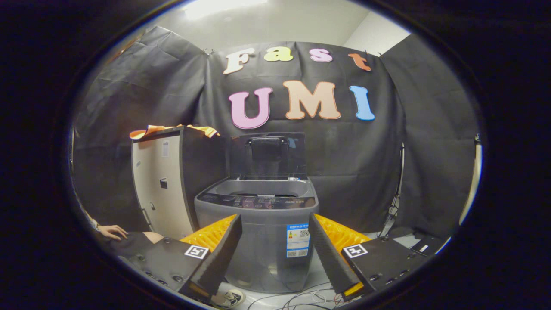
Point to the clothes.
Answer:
[150,130]

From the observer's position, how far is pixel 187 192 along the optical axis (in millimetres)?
360

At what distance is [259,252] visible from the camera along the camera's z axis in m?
0.355

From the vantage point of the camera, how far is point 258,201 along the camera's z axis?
389 mm

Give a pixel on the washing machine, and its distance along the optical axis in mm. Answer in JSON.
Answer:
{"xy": [258, 232], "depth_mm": 345}

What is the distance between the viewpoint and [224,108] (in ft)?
2.761

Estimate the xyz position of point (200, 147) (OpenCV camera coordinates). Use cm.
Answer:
(-27.4, -5.2, 44.2)

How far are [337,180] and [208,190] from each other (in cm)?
67.4

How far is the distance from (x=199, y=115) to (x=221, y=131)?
233 millimetres

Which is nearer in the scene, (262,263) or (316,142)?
(262,263)

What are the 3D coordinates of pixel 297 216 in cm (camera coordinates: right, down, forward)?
(4.9, 16.9, 34.1)

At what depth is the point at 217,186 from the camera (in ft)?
1.671

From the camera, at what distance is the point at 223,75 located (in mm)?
828

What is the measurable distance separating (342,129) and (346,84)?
382mm

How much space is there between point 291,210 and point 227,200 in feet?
0.626

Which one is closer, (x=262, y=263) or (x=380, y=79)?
(x=262, y=263)

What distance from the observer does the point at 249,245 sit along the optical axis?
0.352 meters

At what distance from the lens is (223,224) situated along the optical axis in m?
0.117

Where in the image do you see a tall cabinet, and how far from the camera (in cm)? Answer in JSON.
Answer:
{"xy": [170, 181], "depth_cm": 34.8}

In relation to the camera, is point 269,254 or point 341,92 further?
point 341,92
